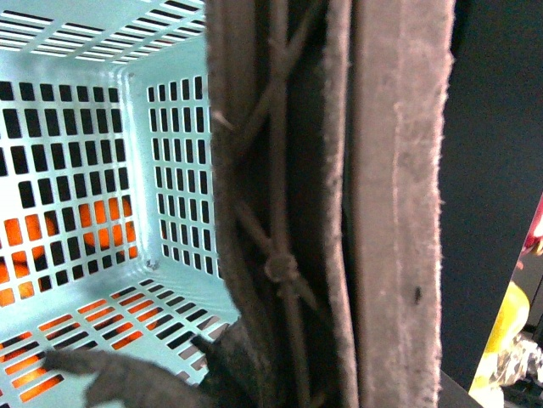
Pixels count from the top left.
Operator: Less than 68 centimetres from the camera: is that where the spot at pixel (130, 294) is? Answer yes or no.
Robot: Yes
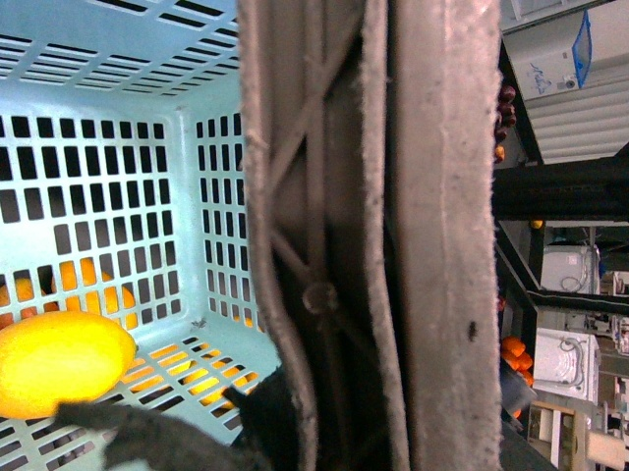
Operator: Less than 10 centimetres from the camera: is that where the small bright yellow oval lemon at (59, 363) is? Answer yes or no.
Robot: No
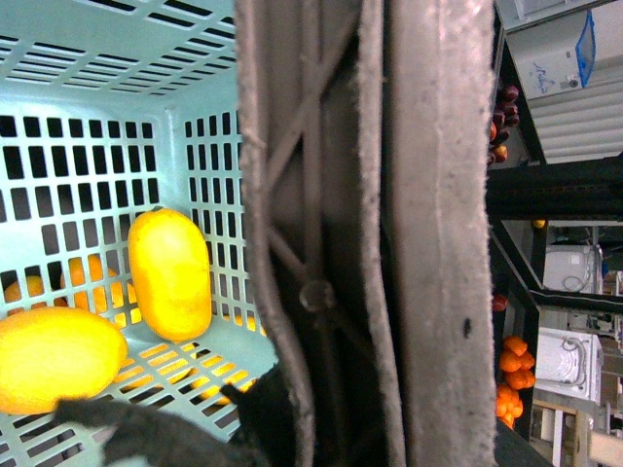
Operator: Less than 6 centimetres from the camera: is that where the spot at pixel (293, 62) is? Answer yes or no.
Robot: No
